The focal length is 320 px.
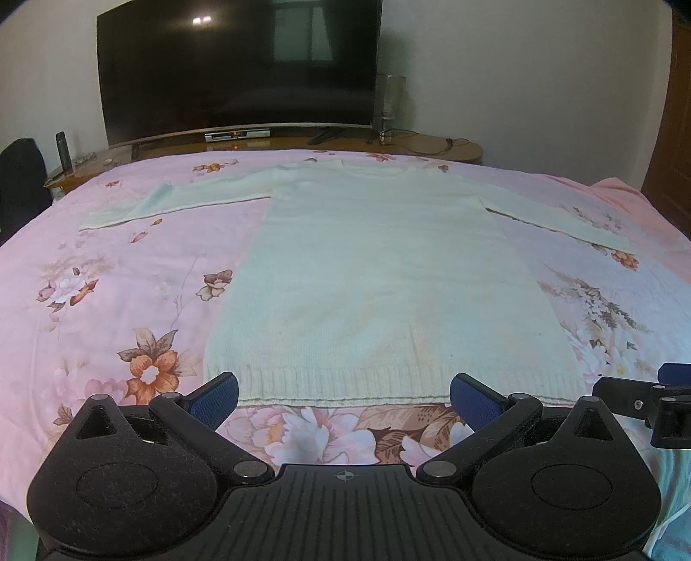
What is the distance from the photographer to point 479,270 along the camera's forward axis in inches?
14.92

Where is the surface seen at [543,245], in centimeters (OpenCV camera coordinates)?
(33.0, -8.8, 45.9)

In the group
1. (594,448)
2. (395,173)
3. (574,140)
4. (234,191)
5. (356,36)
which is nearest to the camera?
(594,448)

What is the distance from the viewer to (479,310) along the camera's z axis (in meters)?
0.322

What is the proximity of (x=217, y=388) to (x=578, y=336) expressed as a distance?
1.222 ft

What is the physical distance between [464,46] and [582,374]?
143.4cm

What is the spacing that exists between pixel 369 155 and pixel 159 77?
3.176ft

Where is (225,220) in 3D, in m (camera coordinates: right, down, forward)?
(-0.175, -0.113, 0.439)

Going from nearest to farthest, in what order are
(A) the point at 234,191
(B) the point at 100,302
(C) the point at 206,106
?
1. (B) the point at 100,302
2. (A) the point at 234,191
3. (C) the point at 206,106

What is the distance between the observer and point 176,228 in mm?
418

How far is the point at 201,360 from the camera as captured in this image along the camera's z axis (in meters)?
0.252

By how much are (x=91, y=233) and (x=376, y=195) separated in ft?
1.626

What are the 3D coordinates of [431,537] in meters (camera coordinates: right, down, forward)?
(0.014, 0.040, 0.041)

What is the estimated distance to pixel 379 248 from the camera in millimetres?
399

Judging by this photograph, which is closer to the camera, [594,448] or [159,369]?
[594,448]

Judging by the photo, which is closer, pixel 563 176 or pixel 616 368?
pixel 616 368

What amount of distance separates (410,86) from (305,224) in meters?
1.166

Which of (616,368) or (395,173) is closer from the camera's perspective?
(616,368)

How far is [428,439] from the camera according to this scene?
8.41 inches

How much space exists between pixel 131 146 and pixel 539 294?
5.233ft

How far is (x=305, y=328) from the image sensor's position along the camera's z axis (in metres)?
0.289

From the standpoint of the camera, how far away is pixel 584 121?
1124mm

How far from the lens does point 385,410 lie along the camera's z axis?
23.1 cm
